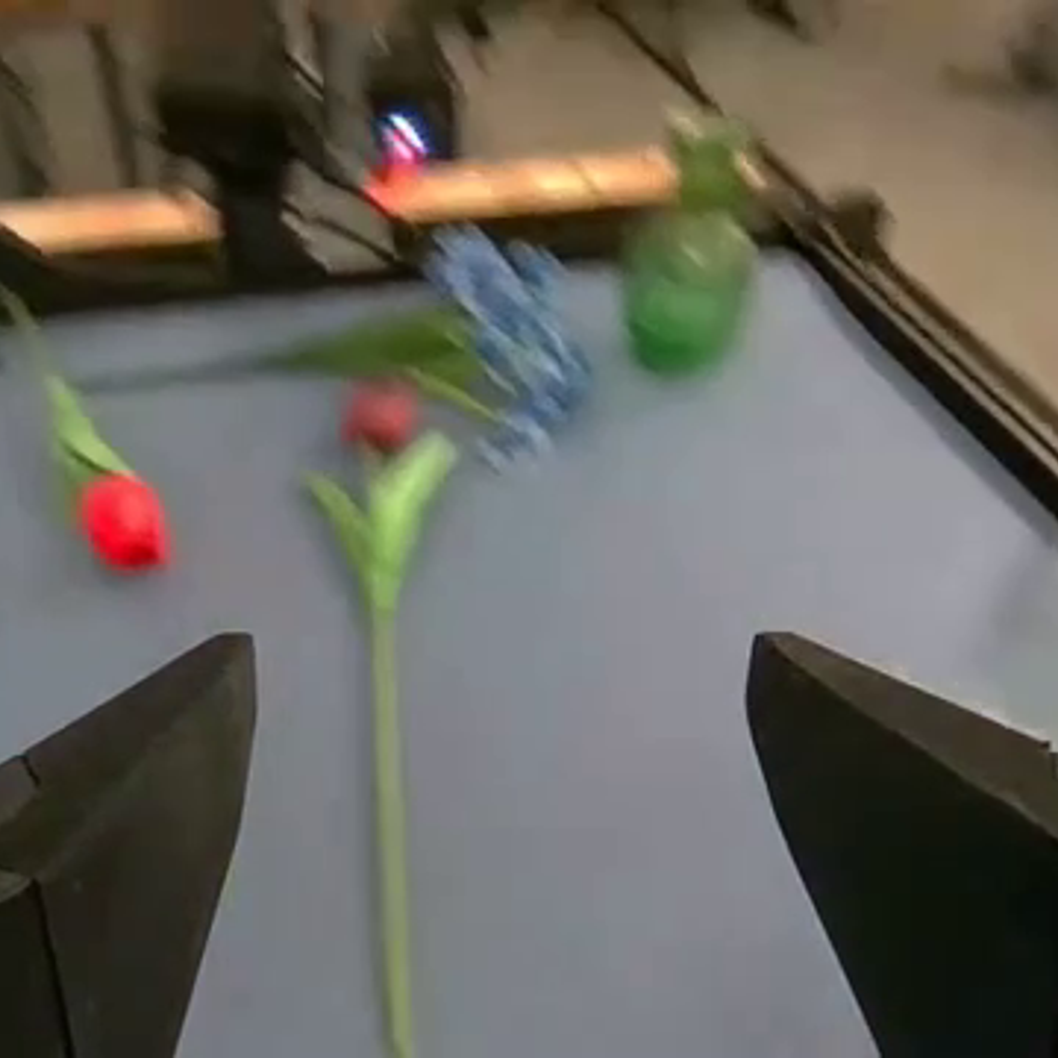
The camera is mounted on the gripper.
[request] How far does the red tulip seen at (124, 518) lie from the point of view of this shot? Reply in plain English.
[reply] I'd say 424 millimetres.
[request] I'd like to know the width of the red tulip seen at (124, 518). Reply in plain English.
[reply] Around 34 millimetres across.
